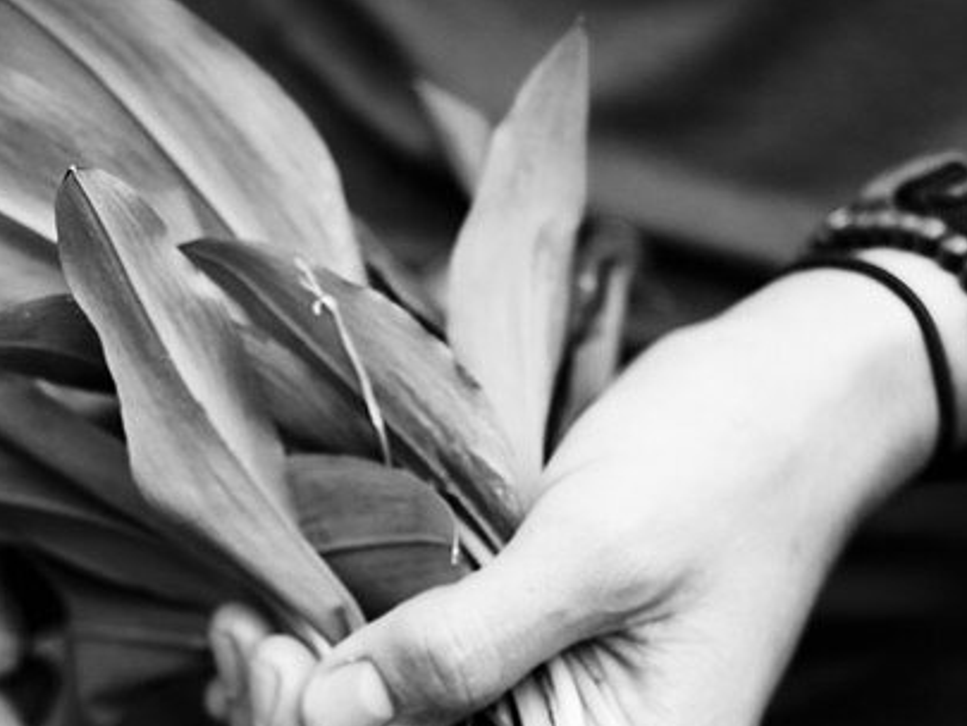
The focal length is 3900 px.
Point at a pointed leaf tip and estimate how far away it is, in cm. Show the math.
Location: (526, 251)
Endpoints: (516, 488), (564, 34)
Size in pixels = √((564 - 516)² + (488 - 34)²) = 457 px
Real size ≈ 9.2 cm
Depth = focal length × real size / size in pixels = 3900 × 9.2 / 457 = 78.5 cm
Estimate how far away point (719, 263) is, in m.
0.841
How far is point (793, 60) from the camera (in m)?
0.832
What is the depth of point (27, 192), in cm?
78.3
